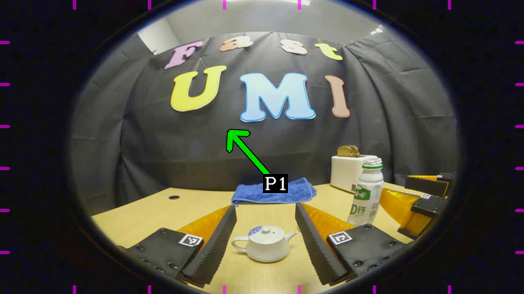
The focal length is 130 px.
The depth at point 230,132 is 63.0 centimeters.
